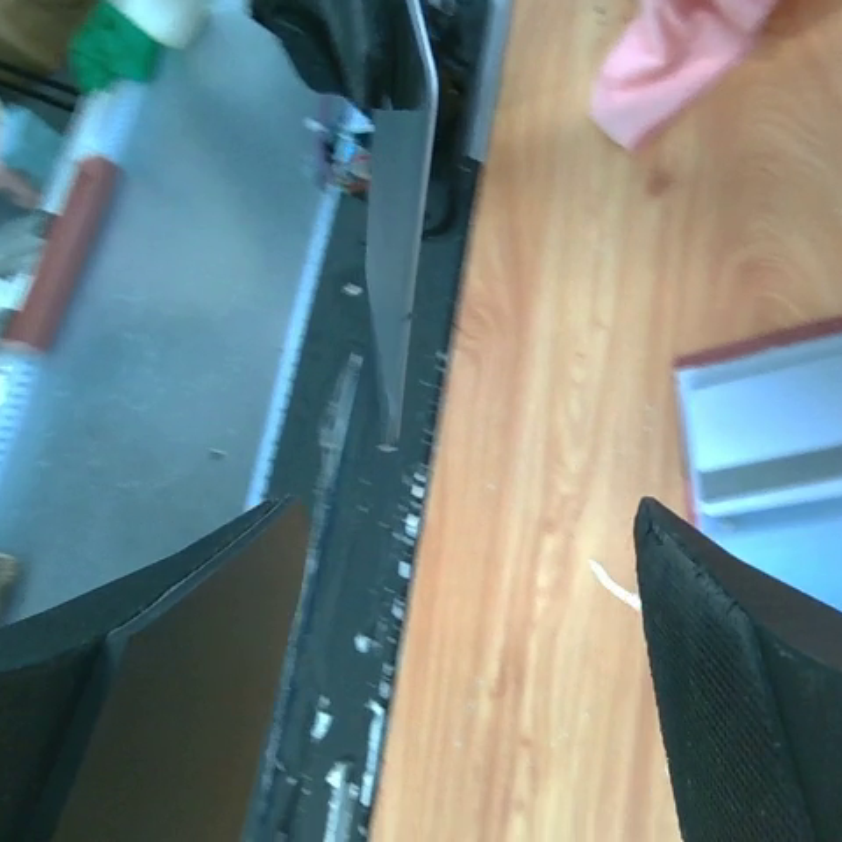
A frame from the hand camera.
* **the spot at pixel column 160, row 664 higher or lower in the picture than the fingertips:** lower
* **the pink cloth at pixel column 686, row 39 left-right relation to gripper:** right
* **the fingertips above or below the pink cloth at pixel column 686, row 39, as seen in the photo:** below
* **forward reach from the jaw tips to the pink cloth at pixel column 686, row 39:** 0.326 m
